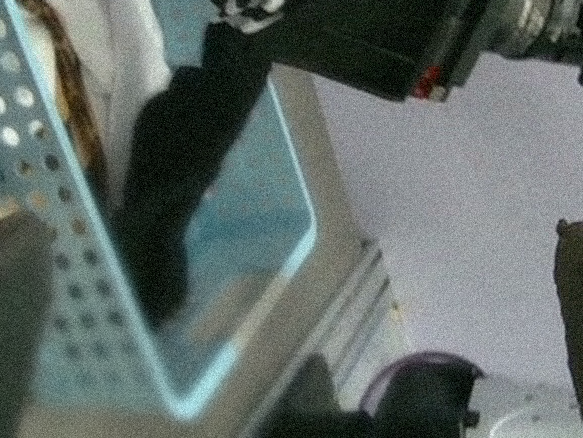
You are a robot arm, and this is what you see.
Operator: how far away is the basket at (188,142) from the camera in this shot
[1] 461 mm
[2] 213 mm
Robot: 1
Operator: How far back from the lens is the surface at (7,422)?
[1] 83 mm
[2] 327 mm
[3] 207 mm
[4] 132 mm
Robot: 4
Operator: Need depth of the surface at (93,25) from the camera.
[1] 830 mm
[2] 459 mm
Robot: 2
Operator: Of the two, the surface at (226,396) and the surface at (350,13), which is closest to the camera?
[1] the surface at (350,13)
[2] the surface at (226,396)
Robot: 1
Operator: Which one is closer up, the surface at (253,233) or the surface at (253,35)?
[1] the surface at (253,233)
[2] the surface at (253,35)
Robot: 2
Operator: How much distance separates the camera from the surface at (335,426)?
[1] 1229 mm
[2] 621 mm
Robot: 2
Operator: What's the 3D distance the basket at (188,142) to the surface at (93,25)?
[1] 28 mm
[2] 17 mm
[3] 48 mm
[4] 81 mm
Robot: 4
